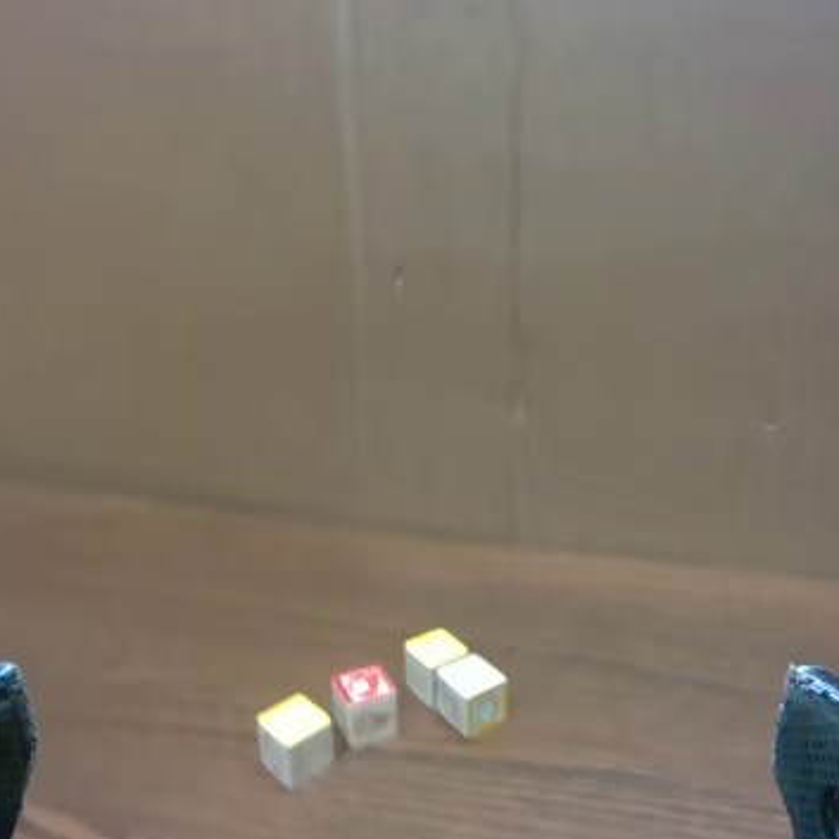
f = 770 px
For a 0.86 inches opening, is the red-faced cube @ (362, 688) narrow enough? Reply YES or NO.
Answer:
NO
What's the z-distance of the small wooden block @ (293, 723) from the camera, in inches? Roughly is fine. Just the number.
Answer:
16
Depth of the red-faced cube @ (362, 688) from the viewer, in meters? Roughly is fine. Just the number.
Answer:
0.44
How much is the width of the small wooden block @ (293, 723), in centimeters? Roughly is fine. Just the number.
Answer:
4
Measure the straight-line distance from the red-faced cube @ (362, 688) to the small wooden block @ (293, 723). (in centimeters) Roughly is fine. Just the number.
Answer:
5
